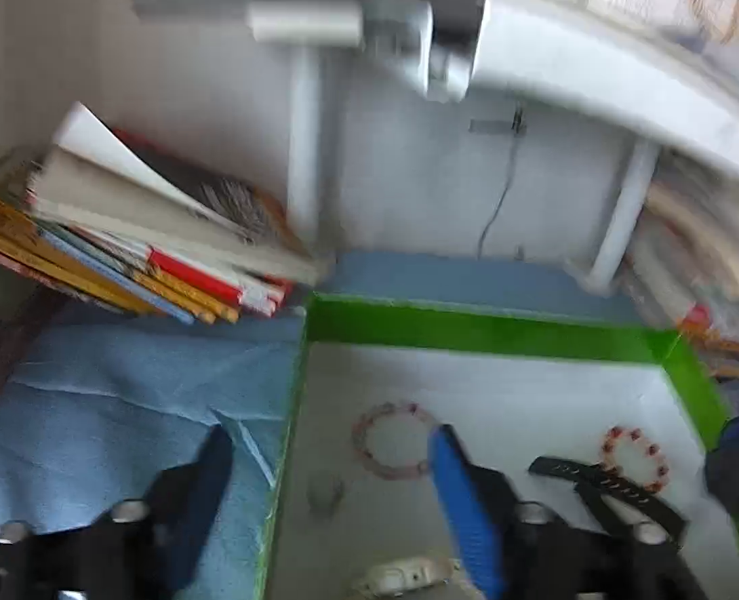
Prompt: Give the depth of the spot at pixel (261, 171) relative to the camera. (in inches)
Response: 15.2

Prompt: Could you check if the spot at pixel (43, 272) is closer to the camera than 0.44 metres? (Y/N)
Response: Y.

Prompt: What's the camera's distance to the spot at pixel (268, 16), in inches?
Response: 4.5

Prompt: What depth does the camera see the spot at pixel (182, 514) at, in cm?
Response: 7.5

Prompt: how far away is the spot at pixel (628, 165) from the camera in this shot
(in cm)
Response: 37.2

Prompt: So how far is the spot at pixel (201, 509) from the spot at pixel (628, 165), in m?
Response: 0.475

